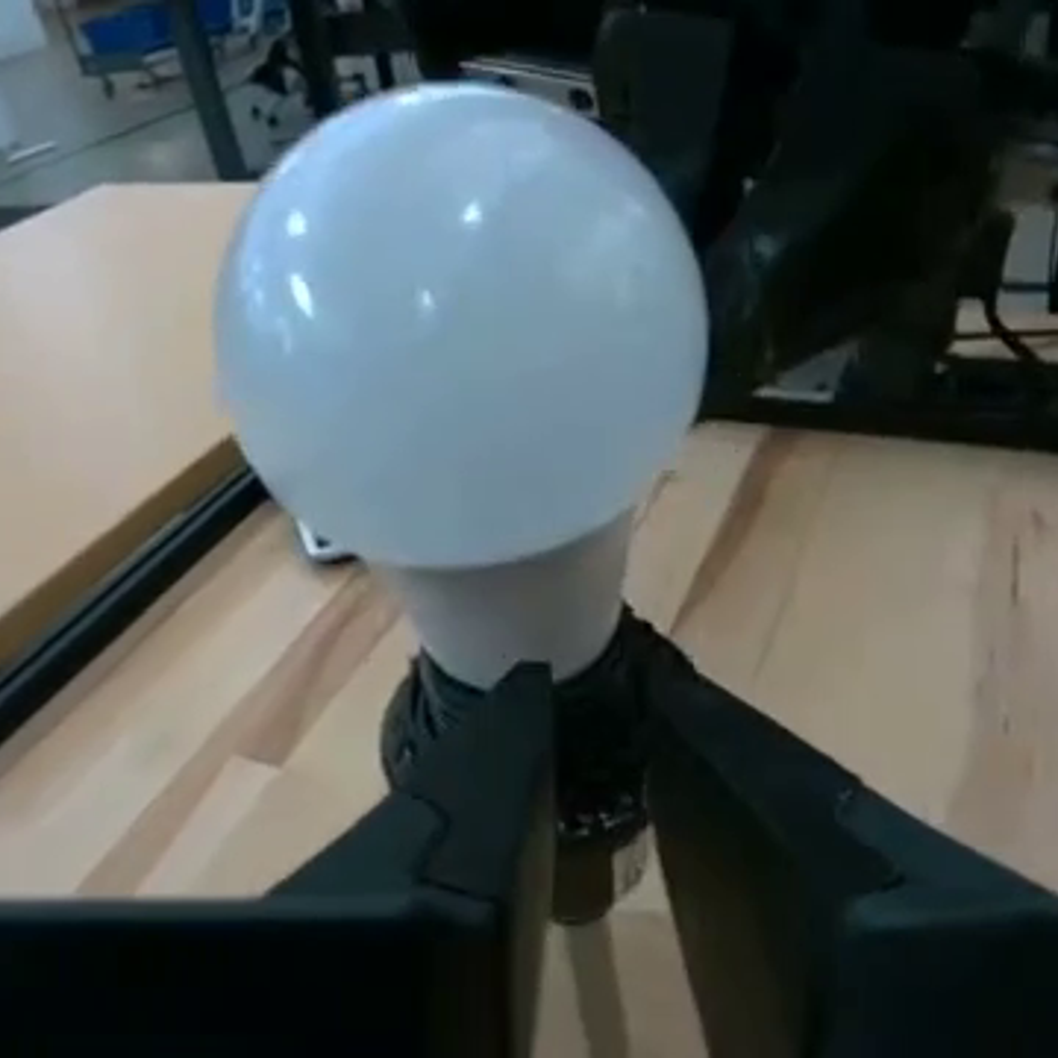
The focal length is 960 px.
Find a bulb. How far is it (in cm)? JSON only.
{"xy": [462, 321], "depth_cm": 8.4}
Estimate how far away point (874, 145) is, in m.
0.160
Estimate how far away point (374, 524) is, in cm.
9.1
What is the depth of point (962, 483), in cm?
53.3
